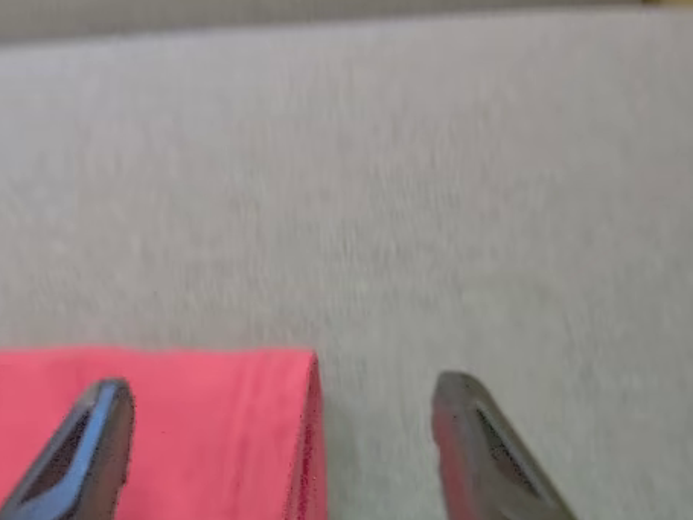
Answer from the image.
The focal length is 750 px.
Query: camera to the spot at (x=576, y=397) distance pls
1: 11.4 centimetres
2: 20.3 centimetres
Result: 2
Query: In terms of distance to the camera, which is greater: the spot at (x=645, y=442) or the spot at (x=594, y=200)?
1: the spot at (x=594, y=200)
2: the spot at (x=645, y=442)
Result: 1
Query: How far apart, point to point, are the spot at (x=271, y=9) and the spot at (x=645, y=442)?
1: 69.2 centimetres
2: 31.7 centimetres
3: 21.4 centimetres
4: 46.8 centimetres
Result: 2
Query: I want to know how far the spot at (x=277, y=113) is from the camera.
1: 27.8 centimetres
2: 19.3 centimetres
Result: 1
Query: Is the spot at (x=90, y=511) further back in the scene than the spot at (x=271, y=9)?
1: Yes
2: No
Result: 2
Query: Looking at this photo, what's the depth of the spot at (x=501, y=180)?
1: 3.3 centimetres
2: 6.5 centimetres
3: 12.8 centimetres
4: 25.4 centimetres
Result: 4
Query: Estimate how far the spot at (x=576, y=397) lies from the spot at (x=277, y=113) in the physical scene.
1: 14.5 centimetres
2: 8.7 centimetres
Result: 1
